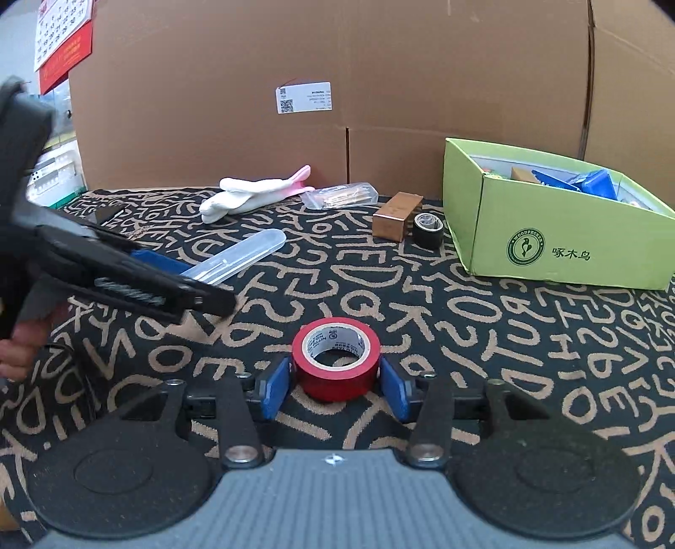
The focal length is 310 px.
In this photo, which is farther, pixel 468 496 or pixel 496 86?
pixel 496 86

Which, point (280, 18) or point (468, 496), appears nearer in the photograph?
point (468, 496)

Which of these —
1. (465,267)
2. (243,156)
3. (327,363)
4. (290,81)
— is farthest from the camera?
(243,156)

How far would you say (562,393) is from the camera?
0.147 metres

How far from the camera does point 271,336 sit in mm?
200

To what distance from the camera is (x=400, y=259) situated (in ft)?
0.900

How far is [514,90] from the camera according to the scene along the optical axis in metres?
0.299

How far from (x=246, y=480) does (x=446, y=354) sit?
0.526ft

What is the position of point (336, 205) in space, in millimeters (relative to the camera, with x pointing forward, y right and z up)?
(372, 4, 99)

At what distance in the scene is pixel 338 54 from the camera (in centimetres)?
33.2

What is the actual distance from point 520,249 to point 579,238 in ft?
0.204

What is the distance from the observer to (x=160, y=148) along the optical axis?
1.572 feet

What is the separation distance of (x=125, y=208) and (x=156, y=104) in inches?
7.83

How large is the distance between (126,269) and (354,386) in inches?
4.55

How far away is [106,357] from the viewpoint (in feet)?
0.578

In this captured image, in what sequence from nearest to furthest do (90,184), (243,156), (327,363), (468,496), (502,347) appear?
1. (468,496)
2. (327,363)
3. (502,347)
4. (243,156)
5. (90,184)

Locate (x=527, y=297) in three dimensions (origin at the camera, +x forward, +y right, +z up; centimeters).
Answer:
(22.6, 16.2, -0.9)

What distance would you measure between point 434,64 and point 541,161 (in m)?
0.184

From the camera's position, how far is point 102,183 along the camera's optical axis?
1.847 ft

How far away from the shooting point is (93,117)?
0.468m

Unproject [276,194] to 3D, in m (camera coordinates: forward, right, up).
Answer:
(0.389, -0.073, 0.118)

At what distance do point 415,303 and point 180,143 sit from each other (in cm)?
48.6

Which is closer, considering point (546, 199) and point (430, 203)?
point (546, 199)
